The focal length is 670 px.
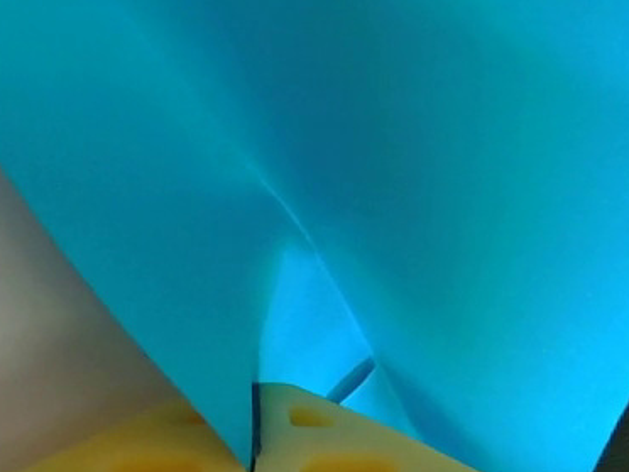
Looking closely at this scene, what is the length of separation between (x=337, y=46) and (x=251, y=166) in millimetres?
20

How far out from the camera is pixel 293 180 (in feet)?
0.307

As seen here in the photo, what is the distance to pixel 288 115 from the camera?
3.41 inches

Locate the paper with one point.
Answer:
(381, 102)

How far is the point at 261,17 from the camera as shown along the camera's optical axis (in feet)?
0.258

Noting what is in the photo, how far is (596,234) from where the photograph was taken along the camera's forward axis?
0.084 m

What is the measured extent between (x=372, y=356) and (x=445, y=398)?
14 millimetres

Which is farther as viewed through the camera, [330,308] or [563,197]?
[330,308]

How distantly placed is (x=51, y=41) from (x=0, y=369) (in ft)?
0.125

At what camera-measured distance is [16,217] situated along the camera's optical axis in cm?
7.3

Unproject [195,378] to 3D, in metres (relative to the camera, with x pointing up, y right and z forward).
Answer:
(-0.018, -0.015, 0.085)

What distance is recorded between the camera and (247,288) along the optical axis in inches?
3.61

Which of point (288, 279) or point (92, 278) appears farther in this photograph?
point (288, 279)

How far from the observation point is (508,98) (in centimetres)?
7.6

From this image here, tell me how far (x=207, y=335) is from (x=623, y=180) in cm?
5.2

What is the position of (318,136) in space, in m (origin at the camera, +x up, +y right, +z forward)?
(0.013, 0.000, 0.089)

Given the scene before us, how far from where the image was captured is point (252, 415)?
82 millimetres
